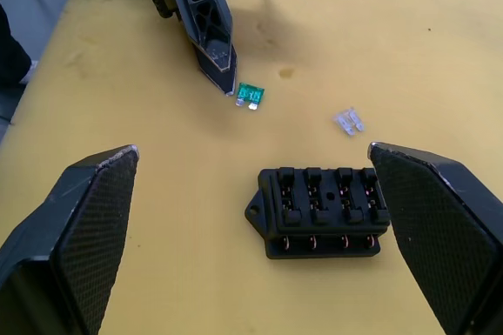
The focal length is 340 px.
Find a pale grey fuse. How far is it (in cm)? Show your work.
Position in the image: (348, 121)
Edge pixels: (343, 111), (354, 134)
Size in pixels = sqrt((354 - 343)^2 + (134 - 111)^2) = 25 px
Actual size: about 1.9 cm
Distance from the camera = focal length * actual size / size in pixels = 340 * 1.9 / 25 = 25.8 cm
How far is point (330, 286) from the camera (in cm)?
18.4
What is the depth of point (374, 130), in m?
0.248
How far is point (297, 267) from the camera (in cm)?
18.8
